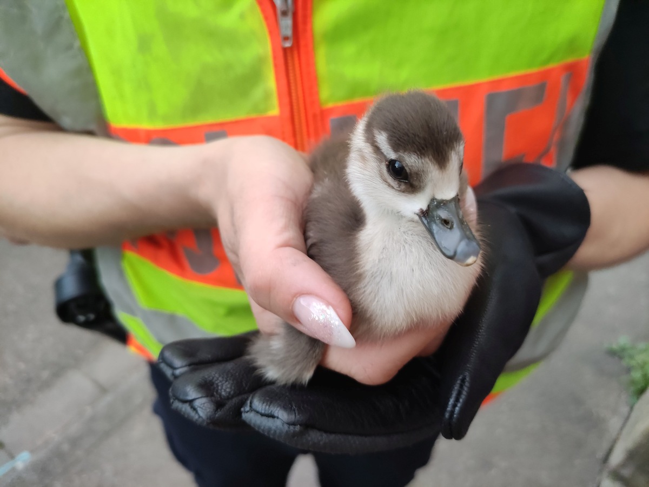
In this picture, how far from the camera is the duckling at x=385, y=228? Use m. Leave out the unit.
0.229
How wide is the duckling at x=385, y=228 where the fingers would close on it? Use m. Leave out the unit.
0.060
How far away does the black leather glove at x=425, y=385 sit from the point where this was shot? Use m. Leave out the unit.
0.247
